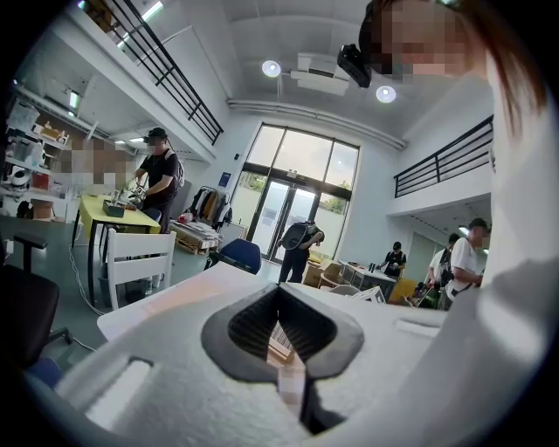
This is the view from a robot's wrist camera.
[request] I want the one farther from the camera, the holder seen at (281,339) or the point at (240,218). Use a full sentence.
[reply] Of the holder seen at (281,339) and the point at (240,218), the more distant from the viewpoint is the point at (240,218).
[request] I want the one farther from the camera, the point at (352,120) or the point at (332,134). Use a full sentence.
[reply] Of the point at (352,120) and the point at (332,134), the more distant from the viewpoint is the point at (332,134).
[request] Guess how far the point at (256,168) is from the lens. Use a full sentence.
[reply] Measured from the camera, the point at (256,168) is 4.04 m away.
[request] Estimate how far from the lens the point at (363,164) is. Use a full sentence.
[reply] From the lens, the point at (363,164) is about 3.52 m away.
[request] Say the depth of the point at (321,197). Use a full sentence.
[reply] The scene depth at the point at (321,197) is 3.83 m.
